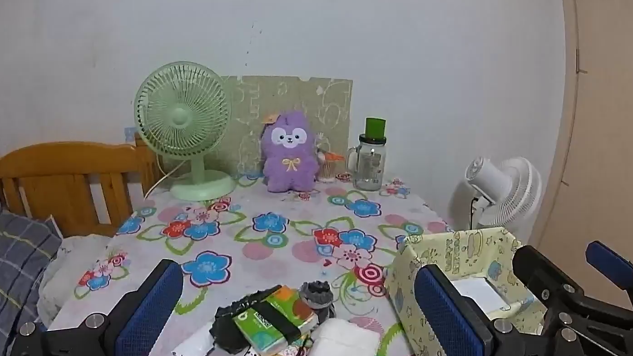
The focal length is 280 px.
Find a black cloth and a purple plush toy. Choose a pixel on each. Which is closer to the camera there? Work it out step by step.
Black cloth: pixel (227, 326), depth ~ 26.3 cm
Purple plush toy: pixel (289, 153), depth ~ 69.6 cm
Depths: 26.3 < 69.6
Closer to the camera: black cloth
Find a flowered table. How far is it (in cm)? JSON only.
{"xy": [275, 227], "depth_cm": 54.6}
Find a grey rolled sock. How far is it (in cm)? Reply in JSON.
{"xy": [317, 296], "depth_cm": 30.3}
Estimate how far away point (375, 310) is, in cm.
34.4
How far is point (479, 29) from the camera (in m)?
0.717
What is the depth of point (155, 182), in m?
0.759
